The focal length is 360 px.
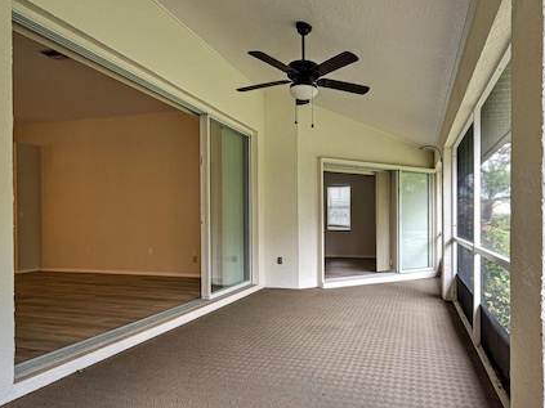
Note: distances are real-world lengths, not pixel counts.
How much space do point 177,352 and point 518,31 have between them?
284 cm

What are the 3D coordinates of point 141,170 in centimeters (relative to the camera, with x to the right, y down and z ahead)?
(-232, -57, 670)

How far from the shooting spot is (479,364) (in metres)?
2.31

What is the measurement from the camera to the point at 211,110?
4.28 metres

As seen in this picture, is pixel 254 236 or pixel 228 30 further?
pixel 254 236

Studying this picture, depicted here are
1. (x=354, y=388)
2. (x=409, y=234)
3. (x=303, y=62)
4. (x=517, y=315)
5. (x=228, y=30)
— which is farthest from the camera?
(x=409, y=234)

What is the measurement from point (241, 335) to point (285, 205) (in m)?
2.64

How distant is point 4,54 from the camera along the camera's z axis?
218cm

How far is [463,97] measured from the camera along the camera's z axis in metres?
2.87

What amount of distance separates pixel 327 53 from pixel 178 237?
4.09 meters

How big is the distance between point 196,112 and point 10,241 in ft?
8.17

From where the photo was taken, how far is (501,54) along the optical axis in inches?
84.8

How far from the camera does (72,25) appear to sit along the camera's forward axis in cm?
255

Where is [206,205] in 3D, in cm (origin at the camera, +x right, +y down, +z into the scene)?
(-74, 3, 422)

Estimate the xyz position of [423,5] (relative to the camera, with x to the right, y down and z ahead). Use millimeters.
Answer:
(1064, -1377, 2542)

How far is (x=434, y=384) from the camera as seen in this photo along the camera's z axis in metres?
2.06

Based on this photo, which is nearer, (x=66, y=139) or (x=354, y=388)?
(x=354, y=388)

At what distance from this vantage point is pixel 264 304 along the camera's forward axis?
4358mm

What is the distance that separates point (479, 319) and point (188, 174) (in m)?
5.01

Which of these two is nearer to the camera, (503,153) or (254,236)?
(503,153)

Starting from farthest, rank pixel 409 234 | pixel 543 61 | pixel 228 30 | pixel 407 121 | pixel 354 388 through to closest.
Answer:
pixel 409 234, pixel 407 121, pixel 228 30, pixel 354 388, pixel 543 61

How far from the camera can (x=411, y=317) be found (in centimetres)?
361

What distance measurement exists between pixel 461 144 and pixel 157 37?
3.36 m
